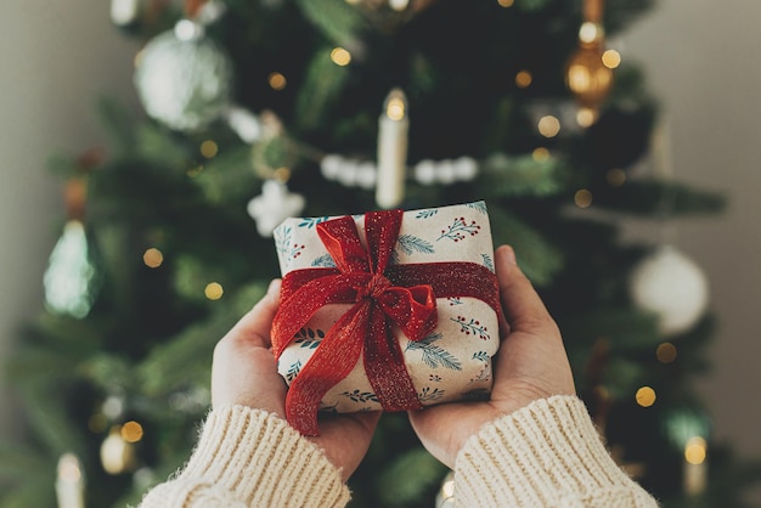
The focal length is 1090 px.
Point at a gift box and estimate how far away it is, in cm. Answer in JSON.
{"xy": [384, 311], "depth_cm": 68.8}
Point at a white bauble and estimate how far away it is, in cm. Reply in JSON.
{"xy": [184, 78], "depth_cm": 93.7}
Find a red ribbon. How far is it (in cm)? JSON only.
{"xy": [367, 312], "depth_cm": 69.0}
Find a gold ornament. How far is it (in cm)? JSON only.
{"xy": [588, 77], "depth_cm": 93.2}
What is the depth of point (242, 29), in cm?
102.0
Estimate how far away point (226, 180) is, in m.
0.947
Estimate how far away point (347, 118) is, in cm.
98.8
